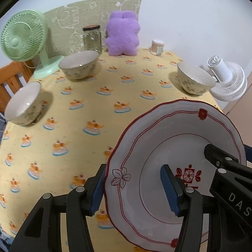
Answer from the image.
The straight-line distance between the counter located at (x=94, y=108) and point (x=40, y=152) is 16 centimetres.
Depth-wise, of point (x=182, y=40) and the counter located at (x=94, y=108), the nearer is the counter located at (x=94, y=108).
Of the two, point (x=40, y=152) and point (x=207, y=201), the one nearest the camera is point (x=207, y=201).
Measured in 3D, the distance from point (x=49, y=73) to point (x=207, y=201) is 55 centimetres.
The distance separating point (x=182, y=40) and point (x=71, y=180) is roughly 75 centimetres.
In camera coordinates, point (x=71, y=180) has a depth of 18 centimetres.
